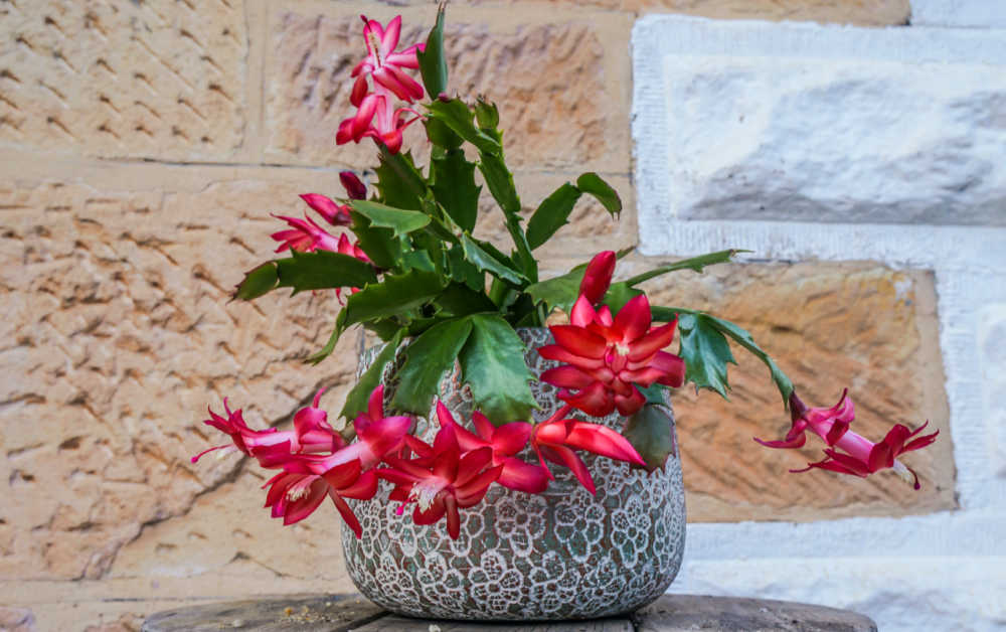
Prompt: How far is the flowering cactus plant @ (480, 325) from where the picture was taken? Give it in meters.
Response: I'd say 0.537 meters.

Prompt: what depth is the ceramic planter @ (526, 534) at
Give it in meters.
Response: Approximately 0.545 meters.

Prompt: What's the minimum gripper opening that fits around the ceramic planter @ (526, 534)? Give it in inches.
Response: About 5.5 inches.

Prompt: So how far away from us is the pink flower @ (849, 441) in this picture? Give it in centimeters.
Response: Roughly 55.2 centimeters.

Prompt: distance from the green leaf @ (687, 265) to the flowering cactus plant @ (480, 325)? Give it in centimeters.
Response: About 10.0 centimeters.

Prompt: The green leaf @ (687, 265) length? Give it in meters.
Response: About 0.055 meters, I think.

